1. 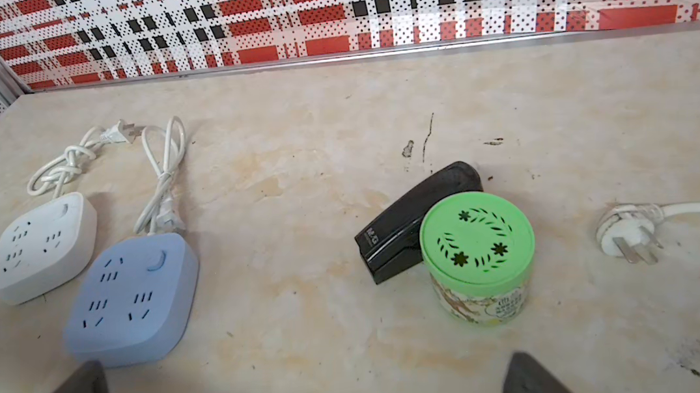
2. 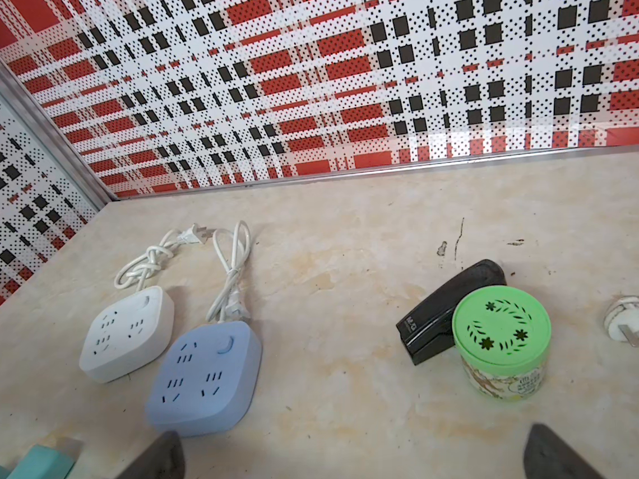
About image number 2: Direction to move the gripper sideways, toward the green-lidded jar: right.
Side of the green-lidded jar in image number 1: right.
